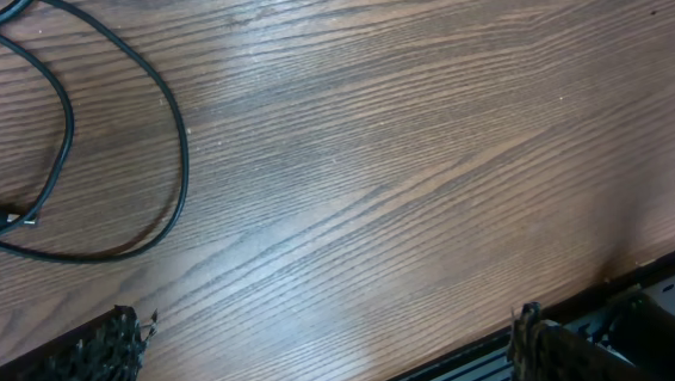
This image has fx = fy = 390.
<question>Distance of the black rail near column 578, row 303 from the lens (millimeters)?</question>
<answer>410mm</answer>
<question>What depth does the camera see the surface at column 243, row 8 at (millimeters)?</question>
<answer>222mm</answer>
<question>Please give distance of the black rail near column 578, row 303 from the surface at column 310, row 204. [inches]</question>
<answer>12.7in</answer>
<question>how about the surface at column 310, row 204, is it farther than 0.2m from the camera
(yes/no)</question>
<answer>Yes</answer>
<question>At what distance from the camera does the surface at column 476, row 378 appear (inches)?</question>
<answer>15.5in</answer>
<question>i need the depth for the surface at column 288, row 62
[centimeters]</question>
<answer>24.1cm</answer>
